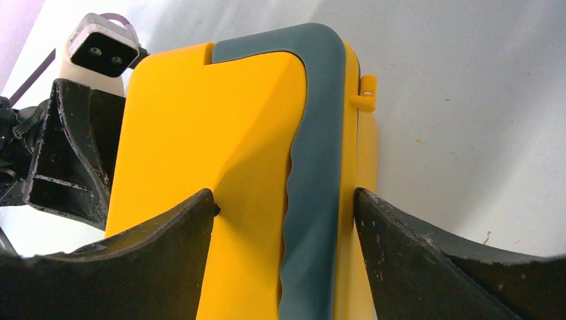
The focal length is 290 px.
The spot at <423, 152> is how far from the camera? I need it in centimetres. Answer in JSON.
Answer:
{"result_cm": 25}
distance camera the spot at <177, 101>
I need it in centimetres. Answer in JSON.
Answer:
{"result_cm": 17}
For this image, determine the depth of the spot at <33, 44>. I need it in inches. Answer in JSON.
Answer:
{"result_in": 22}
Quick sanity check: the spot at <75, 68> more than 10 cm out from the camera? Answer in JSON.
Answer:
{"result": true}
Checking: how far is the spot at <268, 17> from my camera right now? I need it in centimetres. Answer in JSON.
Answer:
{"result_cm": 34}
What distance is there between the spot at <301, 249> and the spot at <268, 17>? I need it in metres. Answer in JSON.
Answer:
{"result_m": 0.30}
